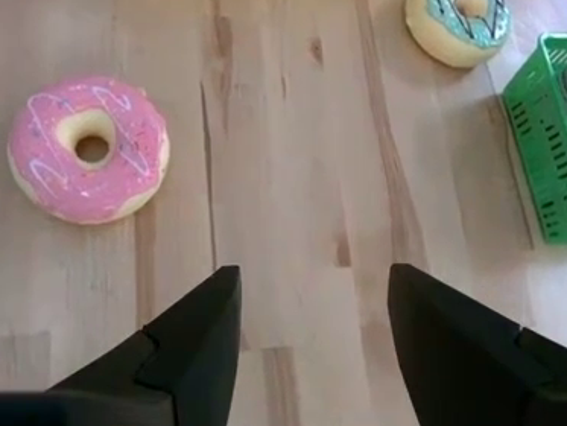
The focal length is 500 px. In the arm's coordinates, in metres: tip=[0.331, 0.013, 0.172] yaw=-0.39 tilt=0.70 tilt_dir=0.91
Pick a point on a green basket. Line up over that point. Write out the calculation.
Green basket: pixel (560, 175)
Going straight down, the gripper lands at: (227, 337)
Gap right in the picture ≈ 0.218 m
Gap up in the picture ≈ 0.106 m
Picture right, in the arm's axes = (cos(yaw), sin(yaw)) = (cos(-0.39), sin(-0.39)) = (0.925, -0.380)
Picture up, in the arm's axes = (-sin(yaw), cos(yaw)) = (0.380, 0.925)
Move = gap right * picture right + gap up * picture up = 0.218 * (0.925, -0.380) + 0.106 * (0.380, 0.925) = (0.242, 0.015) m
Target = tip + move = (0.331, 0.013) + (0.242, 0.015) = (0.573, 0.028) m
Length of the move = sqrt(0.242^2 + 0.015^2) = 0.242 m
Already lined up (within 0.02 m)? 0.242 >= 0.02, so no
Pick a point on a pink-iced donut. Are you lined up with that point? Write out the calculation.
Pink-iced donut: pixel (87, 110)
Going straight down, the gripper lands at: (227, 337)
Gap right in the picture ≈ -0.084 m
Gap up in the picture ≈ 0.114 m
Picture right, in the arm's axes = (cos(yaw), sin(yaw)) = (cos(-0.39), sin(-0.39)) = (0.925, -0.380)
Picture up, in the arm's axes = (-sin(yaw), cos(yaw)) = (0.380, 0.925)
Move = gap right * picture right + gap up * picture up = -0.084 * (0.925, -0.380) + 0.114 * (0.380, 0.925) = (-0.034, 0.137) m
Target = tip + move = (0.331, 0.013) + (-0.034, 0.137) = (0.297, 0.150) m
Length of the move = sqrt((-0.034)^2 + 0.137^2) = 0.141 m
Lined up (within 0.02 m)? 0.141 >= 0.02, so no
